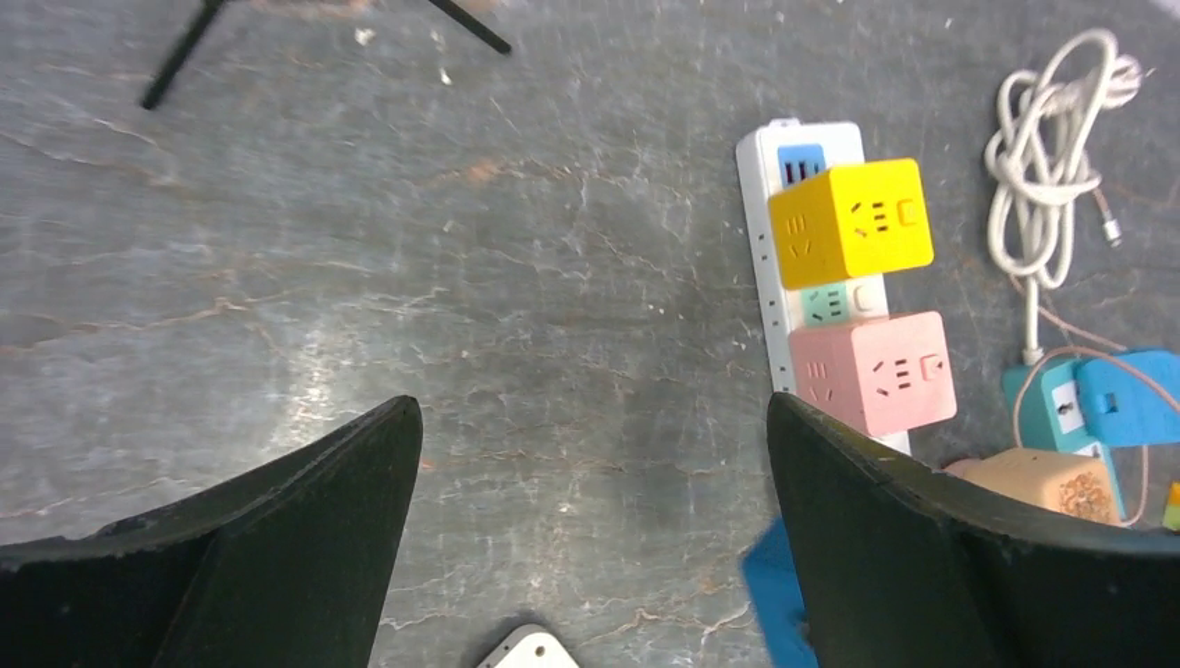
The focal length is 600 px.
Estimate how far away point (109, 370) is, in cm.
28.7
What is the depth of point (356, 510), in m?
0.11
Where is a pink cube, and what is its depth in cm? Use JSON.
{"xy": [870, 362], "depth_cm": 31.0}
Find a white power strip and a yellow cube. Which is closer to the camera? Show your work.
White power strip: pixel (784, 132), depth: about 36.9 cm
Yellow cube: pixel (849, 226), depth: about 31.1 cm
Comparison: 31.1 < 36.9
Closer to the camera: yellow cube
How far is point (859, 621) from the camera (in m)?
0.10
